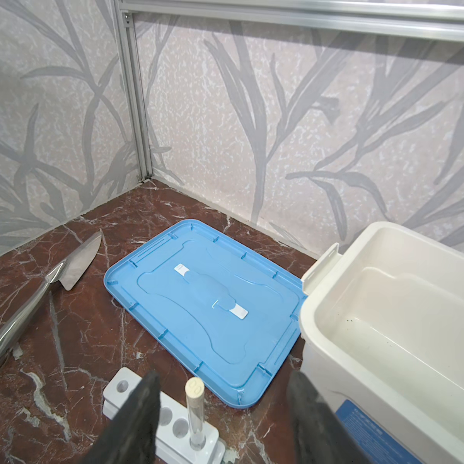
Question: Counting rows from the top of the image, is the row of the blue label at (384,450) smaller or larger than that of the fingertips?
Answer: Larger.

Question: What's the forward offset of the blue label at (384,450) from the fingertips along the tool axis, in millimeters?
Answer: Roughly 70 mm.

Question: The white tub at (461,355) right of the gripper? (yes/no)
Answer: Yes

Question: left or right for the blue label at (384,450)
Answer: Right!

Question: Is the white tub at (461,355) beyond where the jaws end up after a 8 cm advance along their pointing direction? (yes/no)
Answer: Yes

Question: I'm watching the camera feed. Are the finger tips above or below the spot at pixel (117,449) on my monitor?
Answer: Above.

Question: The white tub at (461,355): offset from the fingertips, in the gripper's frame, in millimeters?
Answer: Right by 330 mm; down by 210 mm; forward by 183 mm.

